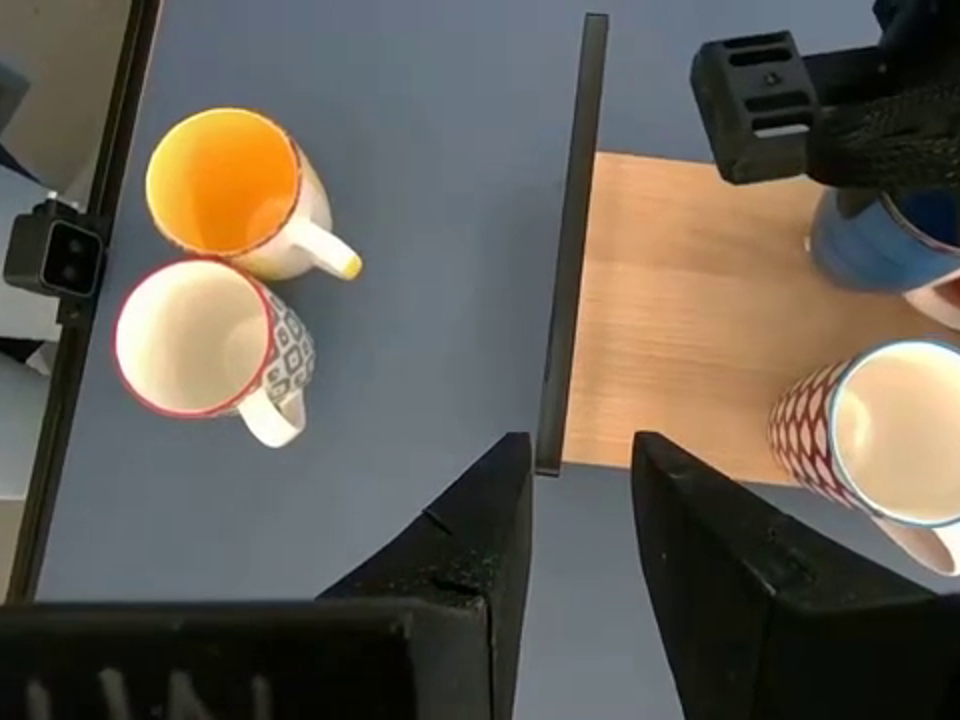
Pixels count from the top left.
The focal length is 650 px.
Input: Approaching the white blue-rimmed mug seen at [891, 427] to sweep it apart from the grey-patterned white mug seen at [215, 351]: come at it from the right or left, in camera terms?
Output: Left.
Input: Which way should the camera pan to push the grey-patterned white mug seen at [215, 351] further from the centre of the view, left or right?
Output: Right.
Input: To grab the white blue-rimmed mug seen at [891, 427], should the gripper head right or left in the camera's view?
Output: Right.
